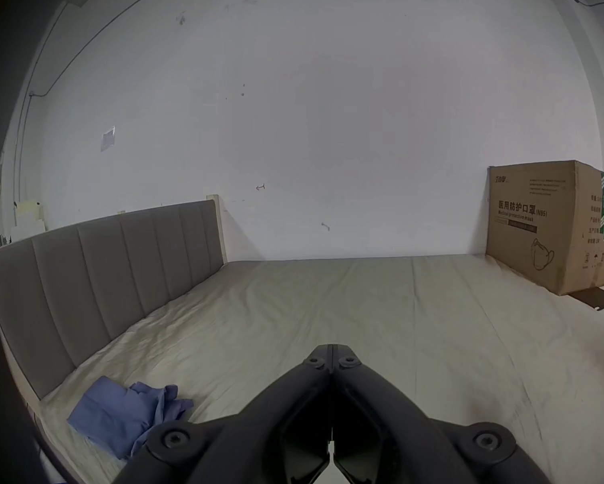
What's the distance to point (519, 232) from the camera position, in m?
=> 0.700 m.
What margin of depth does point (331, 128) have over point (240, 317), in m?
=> 0.400 m.
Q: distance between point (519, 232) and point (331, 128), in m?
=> 1.042 m.
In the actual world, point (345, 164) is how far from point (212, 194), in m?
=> 0.753 m.
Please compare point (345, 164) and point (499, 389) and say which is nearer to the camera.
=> Point (499, 389).
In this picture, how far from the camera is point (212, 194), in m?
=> 1.230 m.
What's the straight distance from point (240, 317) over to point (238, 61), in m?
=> 1.349 m.
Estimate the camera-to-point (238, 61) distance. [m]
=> 1.032 m.
